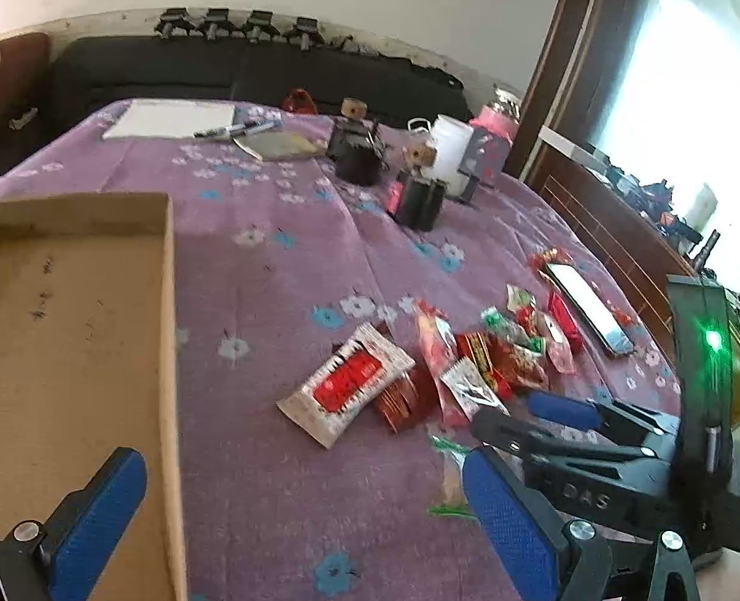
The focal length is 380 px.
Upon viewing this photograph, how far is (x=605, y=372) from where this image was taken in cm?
34.9

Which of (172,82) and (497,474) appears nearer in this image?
(497,474)

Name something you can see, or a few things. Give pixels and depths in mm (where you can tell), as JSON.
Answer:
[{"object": "pen", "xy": [233, 130], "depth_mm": 500}, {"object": "dark sofa", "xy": [249, 72], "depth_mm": 1217}, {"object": "empty cardboard tray", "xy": [166, 318]}]

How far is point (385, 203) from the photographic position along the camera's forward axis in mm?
442

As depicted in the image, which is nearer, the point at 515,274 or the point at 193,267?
the point at 193,267

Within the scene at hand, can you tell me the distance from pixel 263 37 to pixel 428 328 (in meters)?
1.535

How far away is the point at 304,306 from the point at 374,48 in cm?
163.6

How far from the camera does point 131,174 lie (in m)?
0.340

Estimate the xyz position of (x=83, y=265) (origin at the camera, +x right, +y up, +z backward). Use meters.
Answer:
(-0.208, 0.032, -0.222)

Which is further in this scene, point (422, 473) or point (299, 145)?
point (299, 145)

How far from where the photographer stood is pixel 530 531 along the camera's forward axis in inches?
2.74

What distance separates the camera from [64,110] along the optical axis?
1003 millimetres

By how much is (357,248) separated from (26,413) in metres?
0.292

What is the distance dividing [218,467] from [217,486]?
0.034 feet

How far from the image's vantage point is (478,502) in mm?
97

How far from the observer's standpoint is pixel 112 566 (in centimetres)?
10.2

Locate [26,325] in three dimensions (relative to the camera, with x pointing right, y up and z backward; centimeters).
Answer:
(-21.5, -1.0, -16.7)

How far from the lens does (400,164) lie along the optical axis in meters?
0.551
